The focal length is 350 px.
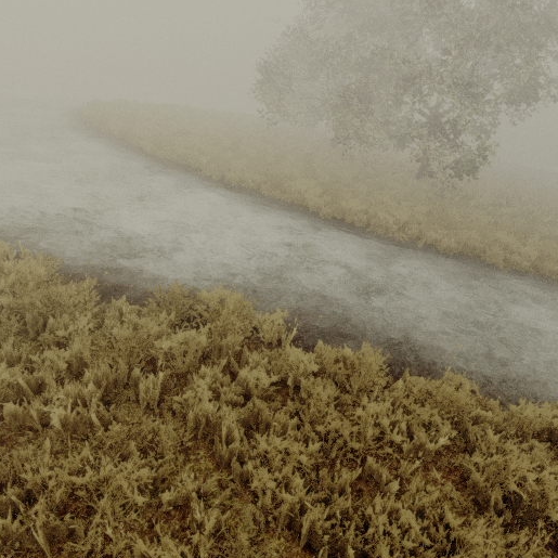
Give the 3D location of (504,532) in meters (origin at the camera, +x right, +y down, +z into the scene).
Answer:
(2.19, 2.44, 3.46)

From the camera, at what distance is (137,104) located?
23158mm

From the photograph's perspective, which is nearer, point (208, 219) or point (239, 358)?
point (239, 358)

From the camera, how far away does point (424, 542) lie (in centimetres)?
300

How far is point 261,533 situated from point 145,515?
988mm

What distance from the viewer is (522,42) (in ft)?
40.3

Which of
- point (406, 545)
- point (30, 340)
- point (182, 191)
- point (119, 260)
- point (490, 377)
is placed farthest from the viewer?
point (182, 191)

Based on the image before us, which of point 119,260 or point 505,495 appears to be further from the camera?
point 119,260

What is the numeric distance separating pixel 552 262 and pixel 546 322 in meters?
3.92

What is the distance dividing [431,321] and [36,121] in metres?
18.6

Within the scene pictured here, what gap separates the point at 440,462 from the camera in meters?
3.92

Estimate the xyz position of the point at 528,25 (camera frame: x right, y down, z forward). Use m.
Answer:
(9.34, -9.51, 12.14)

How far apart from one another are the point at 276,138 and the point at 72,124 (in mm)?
11755

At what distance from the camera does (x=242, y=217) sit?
9981mm

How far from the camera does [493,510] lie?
3432 mm

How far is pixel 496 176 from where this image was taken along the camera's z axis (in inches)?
1114

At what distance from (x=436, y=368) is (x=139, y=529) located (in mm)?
4418

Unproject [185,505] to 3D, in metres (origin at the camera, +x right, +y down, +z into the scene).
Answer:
(-0.81, 1.97, 3.19)

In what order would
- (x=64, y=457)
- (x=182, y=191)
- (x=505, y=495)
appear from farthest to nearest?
(x=182, y=191) → (x=505, y=495) → (x=64, y=457)

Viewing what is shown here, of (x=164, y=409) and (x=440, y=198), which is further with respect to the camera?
(x=440, y=198)

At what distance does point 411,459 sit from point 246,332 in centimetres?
245
